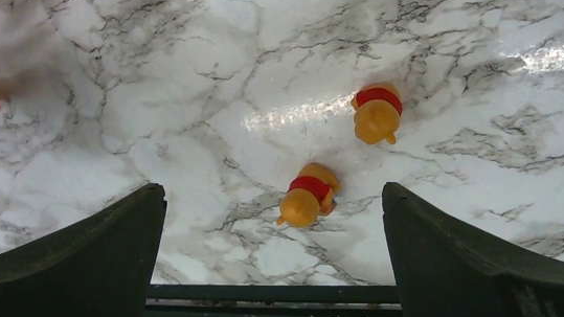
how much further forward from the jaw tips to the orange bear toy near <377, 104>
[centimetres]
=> Still 7.8 centimetres.
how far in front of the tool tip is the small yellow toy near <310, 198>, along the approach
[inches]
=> Still 2.4 inches.
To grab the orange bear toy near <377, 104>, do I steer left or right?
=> It's right for the orange bear toy near <377, 104>.
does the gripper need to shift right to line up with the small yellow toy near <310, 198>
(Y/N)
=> Y
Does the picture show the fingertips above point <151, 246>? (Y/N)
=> Y.
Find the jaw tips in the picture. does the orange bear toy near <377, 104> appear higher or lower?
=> In the picture, the orange bear toy near <377, 104> appears higher than the jaw tips.
